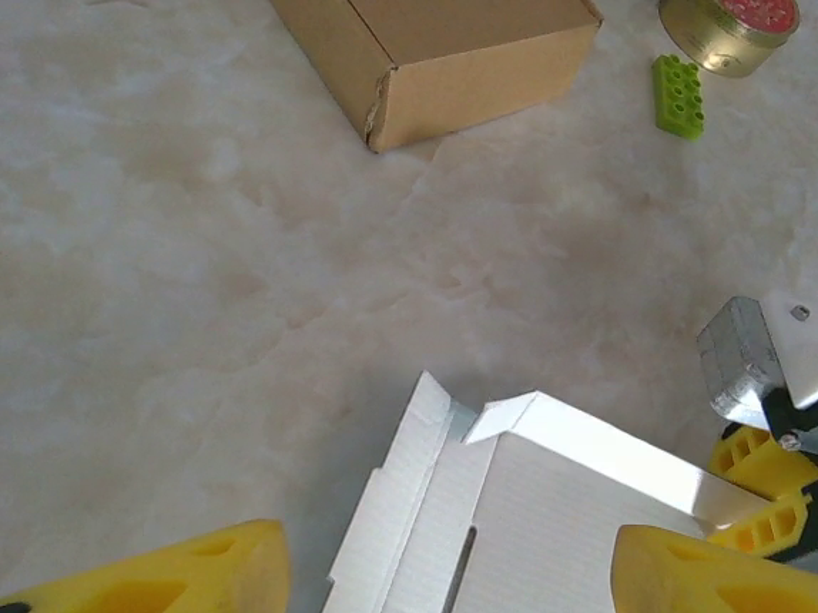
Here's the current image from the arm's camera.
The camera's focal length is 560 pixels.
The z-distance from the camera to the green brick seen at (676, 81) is 38.8 centimeters.
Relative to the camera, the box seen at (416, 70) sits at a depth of 26.0 centimeters.
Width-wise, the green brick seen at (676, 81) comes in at 3.2 centimeters.
